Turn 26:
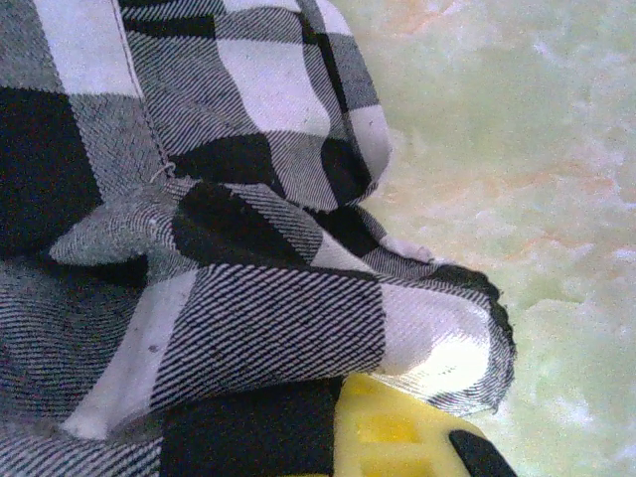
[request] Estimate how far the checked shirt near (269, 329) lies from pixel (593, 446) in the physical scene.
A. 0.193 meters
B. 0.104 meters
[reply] A
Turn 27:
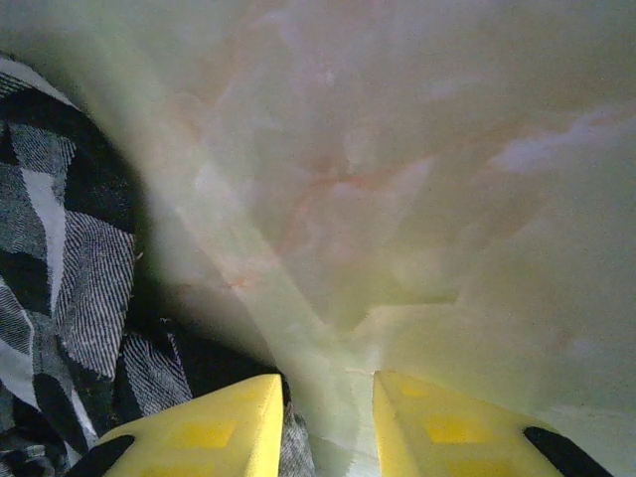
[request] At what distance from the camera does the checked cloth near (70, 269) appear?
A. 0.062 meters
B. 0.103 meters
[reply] B
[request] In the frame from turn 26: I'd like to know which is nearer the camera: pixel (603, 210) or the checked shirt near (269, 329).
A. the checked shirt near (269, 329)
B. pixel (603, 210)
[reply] A
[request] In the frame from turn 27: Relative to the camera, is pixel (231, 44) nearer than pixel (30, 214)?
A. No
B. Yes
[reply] B
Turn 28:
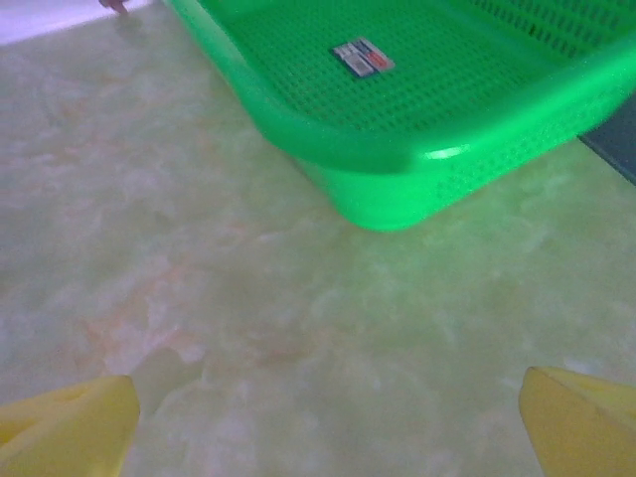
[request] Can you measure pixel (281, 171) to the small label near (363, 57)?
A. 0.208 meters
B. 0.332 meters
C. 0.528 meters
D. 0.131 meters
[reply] D
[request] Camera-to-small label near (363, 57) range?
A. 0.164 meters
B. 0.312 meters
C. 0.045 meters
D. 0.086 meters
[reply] B
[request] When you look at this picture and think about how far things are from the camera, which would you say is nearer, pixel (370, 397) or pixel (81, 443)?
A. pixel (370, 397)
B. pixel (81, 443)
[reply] B
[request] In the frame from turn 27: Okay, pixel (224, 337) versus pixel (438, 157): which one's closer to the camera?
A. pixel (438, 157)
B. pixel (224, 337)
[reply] A
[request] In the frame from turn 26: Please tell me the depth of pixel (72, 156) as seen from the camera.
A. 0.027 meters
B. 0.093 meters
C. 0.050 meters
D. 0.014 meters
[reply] B
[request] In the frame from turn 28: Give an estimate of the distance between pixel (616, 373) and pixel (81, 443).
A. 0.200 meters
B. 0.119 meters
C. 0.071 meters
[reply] A
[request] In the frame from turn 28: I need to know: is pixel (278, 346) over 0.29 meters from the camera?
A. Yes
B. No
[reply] B
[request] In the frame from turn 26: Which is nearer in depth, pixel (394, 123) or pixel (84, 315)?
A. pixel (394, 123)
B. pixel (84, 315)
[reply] B
